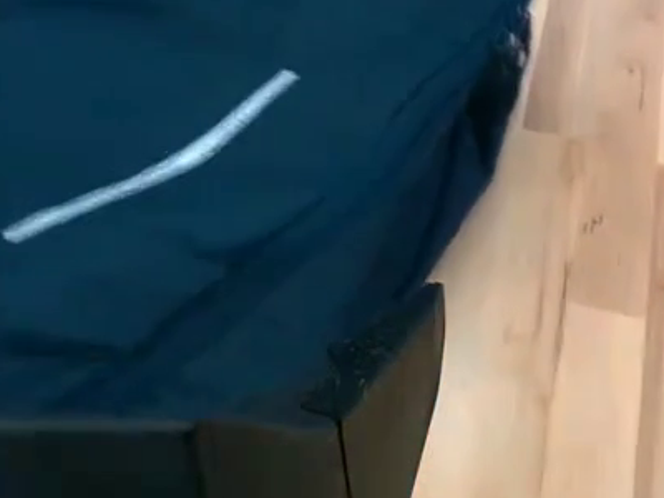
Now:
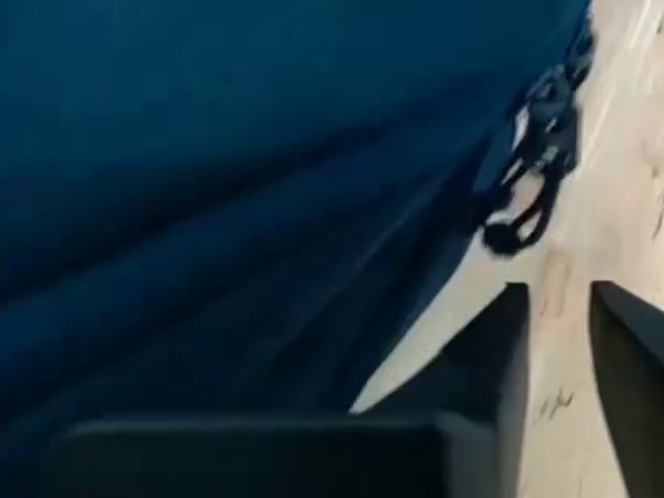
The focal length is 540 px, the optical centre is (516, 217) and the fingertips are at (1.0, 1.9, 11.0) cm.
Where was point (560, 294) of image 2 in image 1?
[581, 164]
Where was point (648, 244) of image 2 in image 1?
[636, 115]
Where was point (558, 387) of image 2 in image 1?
[592, 215]
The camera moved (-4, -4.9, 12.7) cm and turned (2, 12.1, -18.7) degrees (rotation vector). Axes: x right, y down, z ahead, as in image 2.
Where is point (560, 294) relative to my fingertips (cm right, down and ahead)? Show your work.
Match in image 1: (581, 164)
Lens distortion: small
Without the rotation = (581, 164) rotated by (-2, -12.1, 18.7) degrees = (479, 188)
Parallax in y = 188 - 294 = -106 px
Pixels from centre = 188 - 217 = -29 px
Depth = (focal length * move down - pixels from centre * move ahead) / parallax = (540 * (-4.9) - (-29) * 12.7) / (-106) = (-2646 - (-368.3)) / (-106) = -2277.7 / (-106) = 21.5 cm
Right of the camera = (x - centre x) * depth / focal length = (560 - 516) * 21.5 / 540 = 1.8 cm
Down from the camera = (y - centre y) * depth / focal length = (294 - 217) * 21.5 / 540 = 3.1 cm
Offset = (right, down, depth) - fingertips = (1.8, 3.1, 21.5) - (1.0, 1.9, 11.0) = (0.8, 1.2, 10.5) cm
Is that point where the fingertips would close? no
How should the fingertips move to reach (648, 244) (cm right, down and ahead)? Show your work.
Match in image 1: (636, 115)
Lens distortion: small
Without the rotation = (636, 115) rotated by (-2, -12.1, 18.7) degrees = (544, 161)
Parallax in x = 544 - 648 = -104 px
Pixels from centre = 544 - 516 = 28 px
Depth = (focal length * move right - pixels from centre * move ahead) / parallax = (540 * (-4) - 28 * 12.7) / (-104) = (-2160 - 355.6) / (-104) = -2515.6 / (-104) = 24.2 cm
Right of the camera = (x - centre x) * depth / focal length = (648 - 516) * 24.2 / 540 = 5.9 cm
Down from the camera = (y - centre y) * depth / focal length = (244 - 217) * 24.2 / 540 = 1.2 cm
Offset = (right, down, depth) - fingertips = (5.9, 1.2, 24.2) - (1.0, 1.9, 11.0) = (4.9, -0.7, 13.2) cm
Is that point where the fingertips would close? no
